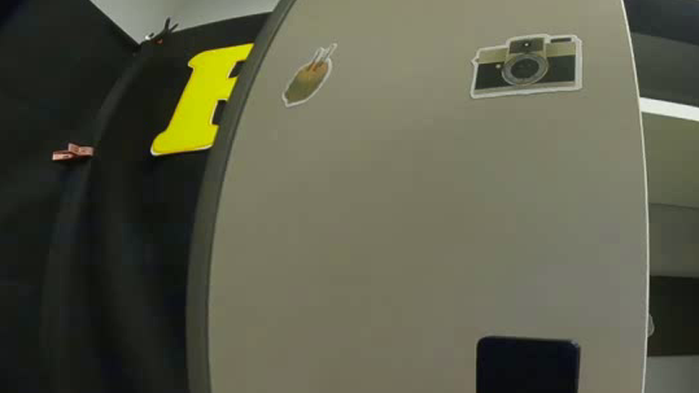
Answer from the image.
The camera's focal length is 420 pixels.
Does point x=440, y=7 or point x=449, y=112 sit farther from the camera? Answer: Farther: point x=440, y=7
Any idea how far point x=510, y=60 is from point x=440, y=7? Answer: Best guess: 0.080 m.
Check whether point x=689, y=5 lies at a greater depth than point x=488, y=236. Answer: yes
